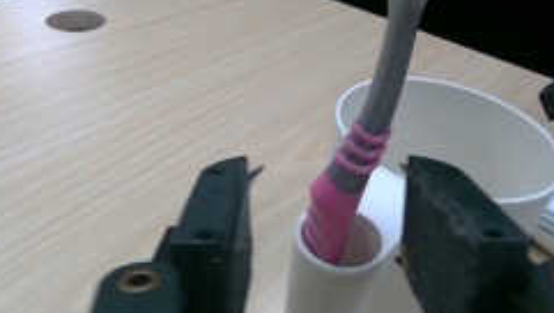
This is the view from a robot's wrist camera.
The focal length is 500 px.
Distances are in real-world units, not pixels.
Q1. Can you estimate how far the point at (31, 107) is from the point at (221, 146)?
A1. Roughly 126 millimetres.

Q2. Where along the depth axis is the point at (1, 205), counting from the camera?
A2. Roughly 248 millimetres.

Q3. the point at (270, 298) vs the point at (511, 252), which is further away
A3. The point at (270, 298).

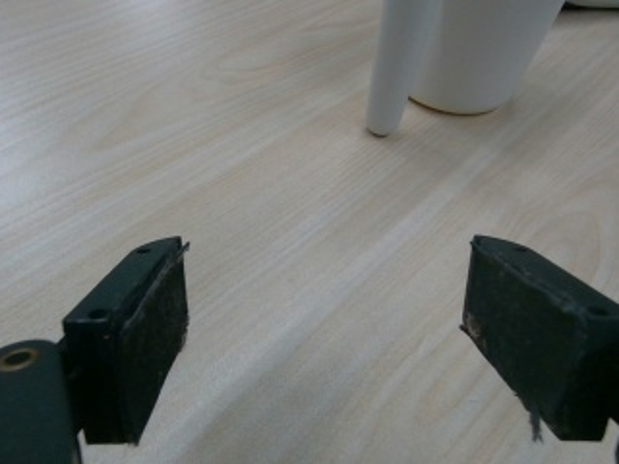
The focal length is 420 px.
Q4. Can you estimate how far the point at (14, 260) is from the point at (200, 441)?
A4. Roughly 99 millimetres.

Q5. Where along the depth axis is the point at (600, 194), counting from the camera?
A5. Roughly 200 millimetres.

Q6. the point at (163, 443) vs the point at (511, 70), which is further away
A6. The point at (511, 70).

